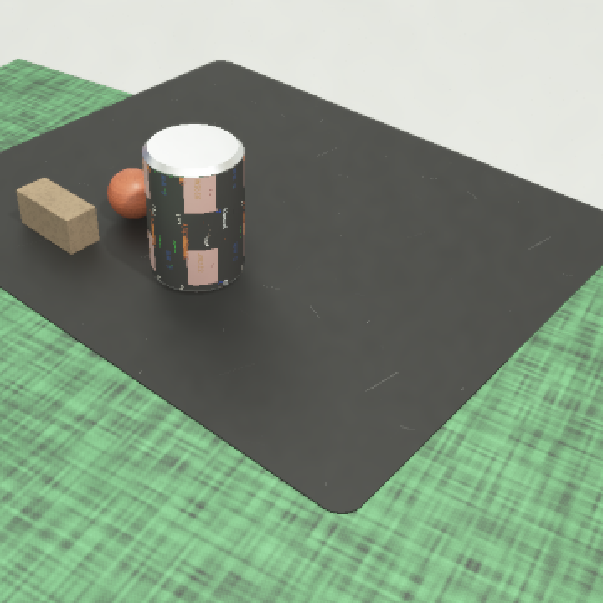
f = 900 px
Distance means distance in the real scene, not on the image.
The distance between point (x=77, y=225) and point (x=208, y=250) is 12.3 centimeters.
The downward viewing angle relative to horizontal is 39°.
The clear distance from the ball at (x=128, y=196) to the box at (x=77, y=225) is 2.5 centimeters.
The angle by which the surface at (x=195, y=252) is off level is 90°.
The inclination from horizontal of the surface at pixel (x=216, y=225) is 90°.
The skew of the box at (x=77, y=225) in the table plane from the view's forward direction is 51°.
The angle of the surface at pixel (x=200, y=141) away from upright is 90°.
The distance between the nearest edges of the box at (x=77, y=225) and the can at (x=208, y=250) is 5.4 centimeters.
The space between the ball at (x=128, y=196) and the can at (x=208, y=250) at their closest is 3.7 centimeters.
